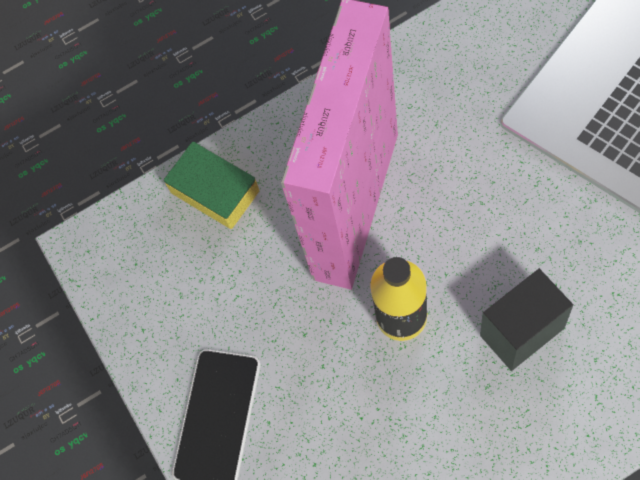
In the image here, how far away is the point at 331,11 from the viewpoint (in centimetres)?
222.0

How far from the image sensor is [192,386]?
1290 millimetres

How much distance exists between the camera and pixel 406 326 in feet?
4.064

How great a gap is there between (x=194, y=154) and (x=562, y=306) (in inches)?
19.69

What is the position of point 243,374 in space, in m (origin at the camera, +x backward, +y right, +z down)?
(-1.289, -0.092, 0.162)

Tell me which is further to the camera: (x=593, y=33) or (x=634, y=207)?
(x=593, y=33)

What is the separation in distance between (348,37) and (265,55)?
1.108m

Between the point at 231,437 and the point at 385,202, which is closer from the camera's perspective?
the point at 231,437

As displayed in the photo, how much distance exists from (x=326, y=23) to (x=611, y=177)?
3.339 feet

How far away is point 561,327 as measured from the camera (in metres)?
1.254

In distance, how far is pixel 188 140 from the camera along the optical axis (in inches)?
84.40

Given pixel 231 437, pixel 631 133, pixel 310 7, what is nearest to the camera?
pixel 231 437

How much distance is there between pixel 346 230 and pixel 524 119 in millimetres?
327

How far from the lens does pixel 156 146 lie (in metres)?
2.146

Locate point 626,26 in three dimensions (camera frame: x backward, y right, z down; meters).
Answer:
(-1.404, 0.402, -0.280)

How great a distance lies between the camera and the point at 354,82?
1091 millimetres

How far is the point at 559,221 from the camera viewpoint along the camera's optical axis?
1.327m
